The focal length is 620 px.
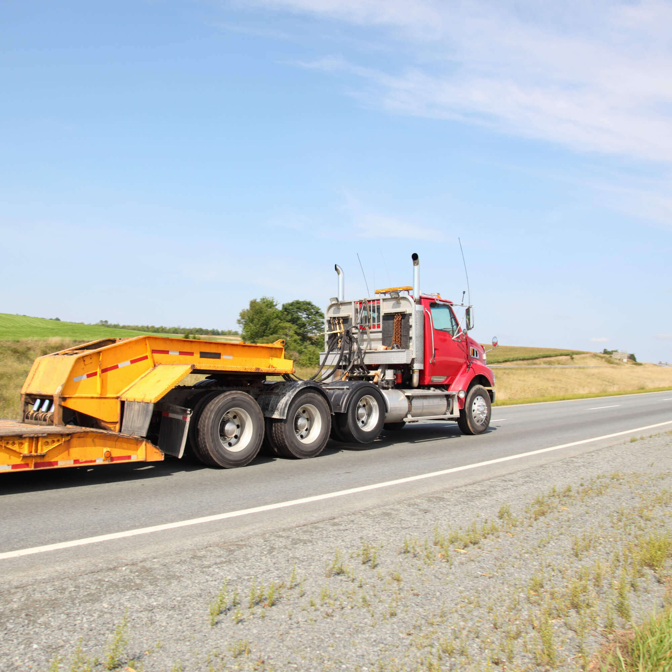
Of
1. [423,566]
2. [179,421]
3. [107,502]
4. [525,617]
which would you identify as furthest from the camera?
[179,421]

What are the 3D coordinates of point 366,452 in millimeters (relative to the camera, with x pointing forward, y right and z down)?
(10617, 518, 1998)

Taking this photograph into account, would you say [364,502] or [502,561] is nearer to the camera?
[502,561]

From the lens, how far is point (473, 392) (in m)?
13.2

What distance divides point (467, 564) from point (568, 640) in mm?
1260

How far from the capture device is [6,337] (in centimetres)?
3881

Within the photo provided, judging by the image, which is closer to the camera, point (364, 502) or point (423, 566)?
point (423, 566)

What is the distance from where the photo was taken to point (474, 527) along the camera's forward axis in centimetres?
547

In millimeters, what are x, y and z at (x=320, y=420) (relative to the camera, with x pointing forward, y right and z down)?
(9969, -247, 1371)

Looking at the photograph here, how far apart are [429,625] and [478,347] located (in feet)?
36.0

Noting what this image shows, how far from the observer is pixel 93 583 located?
4109mm

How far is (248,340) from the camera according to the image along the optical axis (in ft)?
187

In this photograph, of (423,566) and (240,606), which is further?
(423,566)

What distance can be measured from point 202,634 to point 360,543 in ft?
6.43

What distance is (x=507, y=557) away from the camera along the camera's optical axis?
4820 mm

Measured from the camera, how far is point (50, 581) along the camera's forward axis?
163 inches

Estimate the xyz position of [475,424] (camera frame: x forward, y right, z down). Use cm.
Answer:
(1317, 299, 190)

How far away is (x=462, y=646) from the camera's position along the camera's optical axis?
3.29m

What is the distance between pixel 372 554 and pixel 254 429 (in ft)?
14.2

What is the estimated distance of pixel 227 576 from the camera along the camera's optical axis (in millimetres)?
4266

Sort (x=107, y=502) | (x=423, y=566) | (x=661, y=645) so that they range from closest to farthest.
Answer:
(x=661, y=645)
(x=423, y=566)
(x=107, y=502)

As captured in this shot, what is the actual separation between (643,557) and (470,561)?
134 cm

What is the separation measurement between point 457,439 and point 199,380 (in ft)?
24.5
